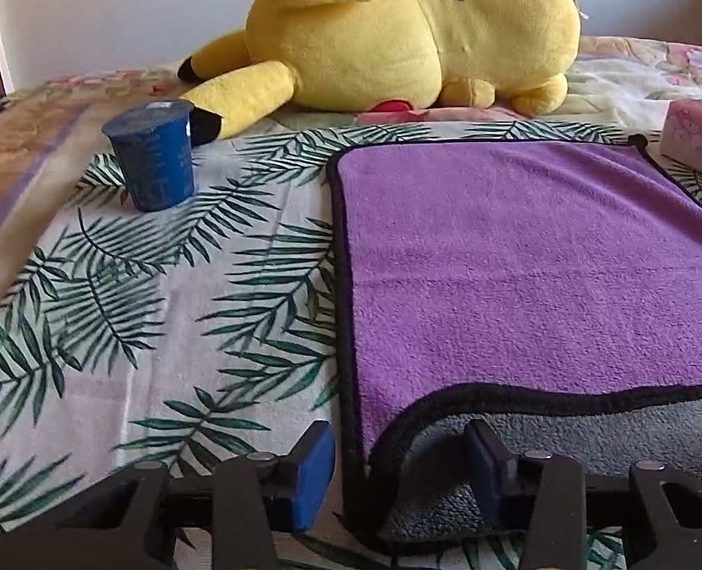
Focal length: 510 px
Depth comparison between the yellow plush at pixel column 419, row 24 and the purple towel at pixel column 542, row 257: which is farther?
the yellow plush
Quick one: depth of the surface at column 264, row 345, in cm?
~23.4 centimetres
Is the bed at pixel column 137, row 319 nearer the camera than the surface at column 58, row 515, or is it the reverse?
the surface at column 58, row 515
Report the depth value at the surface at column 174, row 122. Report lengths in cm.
~31.8 centimetres
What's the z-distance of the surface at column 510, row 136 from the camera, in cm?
~42.2 centimetres
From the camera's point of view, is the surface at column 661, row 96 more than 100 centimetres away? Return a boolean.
false
